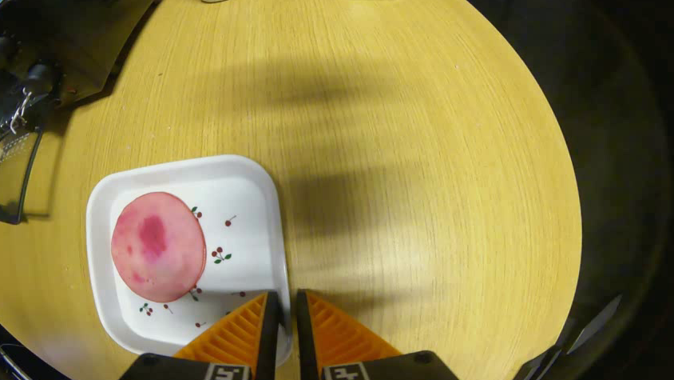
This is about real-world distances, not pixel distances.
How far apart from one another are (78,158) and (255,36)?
22.9 centimetres

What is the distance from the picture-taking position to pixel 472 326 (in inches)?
6.04

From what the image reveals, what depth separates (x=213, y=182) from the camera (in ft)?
0.54

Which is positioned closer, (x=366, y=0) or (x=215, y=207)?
(x=215, y=207)

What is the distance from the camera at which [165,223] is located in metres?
0.15

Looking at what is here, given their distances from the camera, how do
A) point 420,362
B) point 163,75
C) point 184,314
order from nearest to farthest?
1. point 420,362
2. point 184,314
3. point 163,75

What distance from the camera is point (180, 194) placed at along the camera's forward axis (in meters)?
0.16

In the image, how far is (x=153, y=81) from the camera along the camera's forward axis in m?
0.18

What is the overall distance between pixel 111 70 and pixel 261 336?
31.9 centimetres

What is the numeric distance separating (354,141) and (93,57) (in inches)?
10.09

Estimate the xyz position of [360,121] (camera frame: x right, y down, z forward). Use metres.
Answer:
(0.018, -0.055, 0.177)

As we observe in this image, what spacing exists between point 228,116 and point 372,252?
0.15 metres

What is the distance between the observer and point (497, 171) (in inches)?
6.86

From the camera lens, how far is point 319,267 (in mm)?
159

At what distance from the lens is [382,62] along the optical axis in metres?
0.19

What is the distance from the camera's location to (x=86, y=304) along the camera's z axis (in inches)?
5.44

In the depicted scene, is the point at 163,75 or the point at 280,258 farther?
the point at 163,75

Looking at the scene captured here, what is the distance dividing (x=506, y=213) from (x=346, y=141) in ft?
0.45

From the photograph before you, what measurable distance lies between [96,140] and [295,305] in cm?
25.3

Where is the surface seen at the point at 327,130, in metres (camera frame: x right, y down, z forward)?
(-0.005, -0.046, 0.175)

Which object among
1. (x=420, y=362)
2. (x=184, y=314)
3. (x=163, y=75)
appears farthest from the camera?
(x=163, y=75)

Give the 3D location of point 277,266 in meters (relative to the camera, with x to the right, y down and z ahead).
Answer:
(-0.035, 0.054, 0.152)

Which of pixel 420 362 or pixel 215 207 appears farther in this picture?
pixel 215 207
